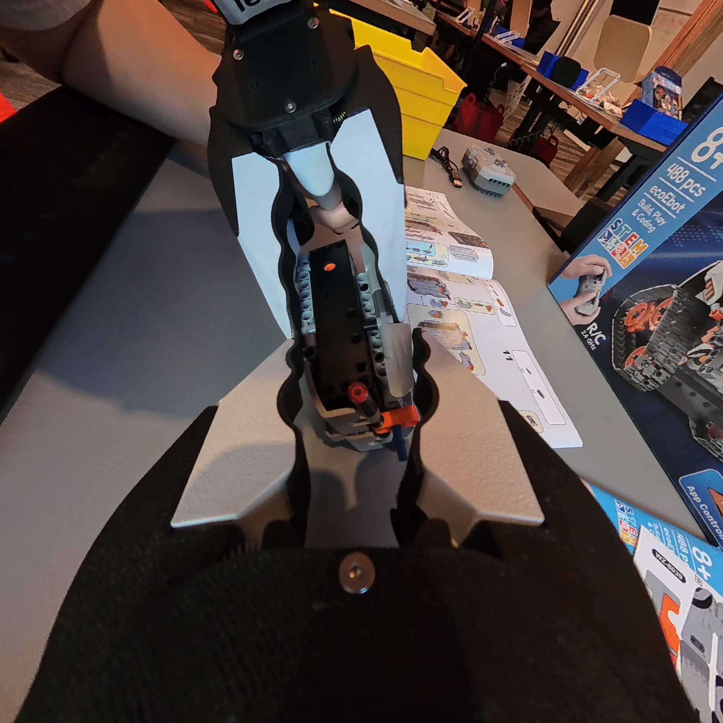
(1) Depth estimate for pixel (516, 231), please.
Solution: Roughly 42.8 cm.
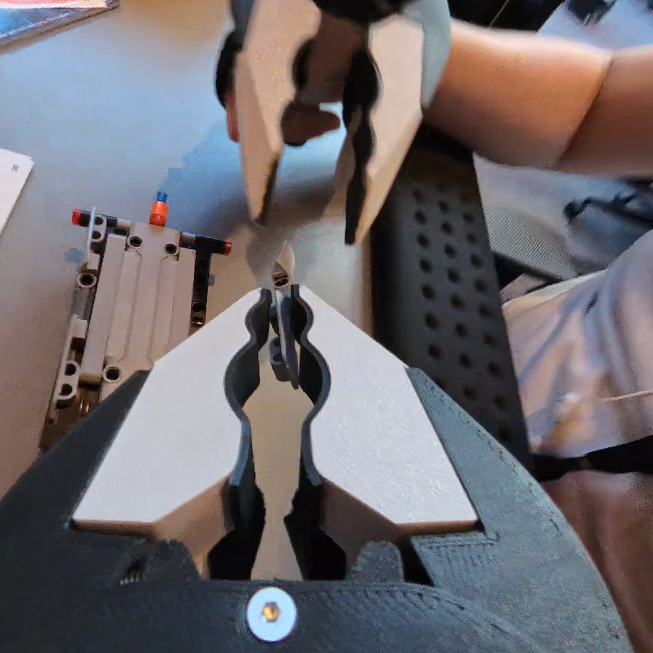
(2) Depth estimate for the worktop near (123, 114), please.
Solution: Roughly 25.7 cm.
